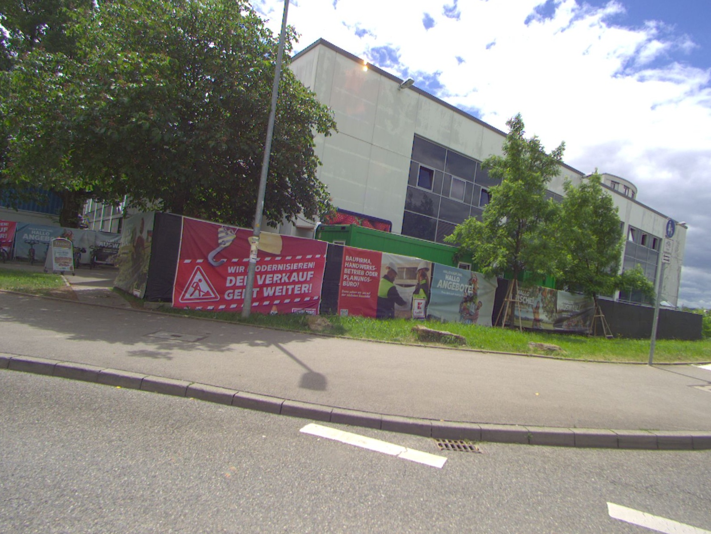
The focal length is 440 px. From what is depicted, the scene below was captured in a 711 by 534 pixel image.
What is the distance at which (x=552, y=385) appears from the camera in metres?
6.53

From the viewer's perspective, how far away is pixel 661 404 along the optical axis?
6090 millimetres

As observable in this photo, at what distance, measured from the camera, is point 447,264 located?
16.0 metres

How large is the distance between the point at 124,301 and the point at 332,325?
4699mm

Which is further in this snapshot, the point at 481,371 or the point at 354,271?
the point at 354,271

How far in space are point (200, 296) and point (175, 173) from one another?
2684 mm

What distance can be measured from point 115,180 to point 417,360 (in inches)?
341

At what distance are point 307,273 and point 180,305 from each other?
3045mm

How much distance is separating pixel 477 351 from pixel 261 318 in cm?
452

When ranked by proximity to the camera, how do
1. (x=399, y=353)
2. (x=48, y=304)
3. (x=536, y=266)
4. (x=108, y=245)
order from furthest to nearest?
(x=108, y=245) > (x=536, y=266) > (x=48, y=304) > (x=399, y=353)

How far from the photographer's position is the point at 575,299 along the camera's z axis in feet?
63.0

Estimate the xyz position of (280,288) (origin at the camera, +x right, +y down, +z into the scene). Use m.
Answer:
(-1.83, 0.51, 10.87)

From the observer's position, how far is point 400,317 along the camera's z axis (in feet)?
40.3

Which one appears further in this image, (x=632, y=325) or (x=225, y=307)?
(x=632, y=325)

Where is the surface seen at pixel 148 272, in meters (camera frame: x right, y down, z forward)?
(-4.61, 0.13, 10.01)

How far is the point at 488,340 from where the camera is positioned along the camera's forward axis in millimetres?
10205

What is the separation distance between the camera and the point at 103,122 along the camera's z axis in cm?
798

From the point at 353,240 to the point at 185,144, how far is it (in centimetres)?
596

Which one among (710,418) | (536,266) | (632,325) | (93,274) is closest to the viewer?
(710,418)

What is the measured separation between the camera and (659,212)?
125 ft

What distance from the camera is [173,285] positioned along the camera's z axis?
9800mm

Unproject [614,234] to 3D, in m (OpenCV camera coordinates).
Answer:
(11.52, -1.37, 19.11)
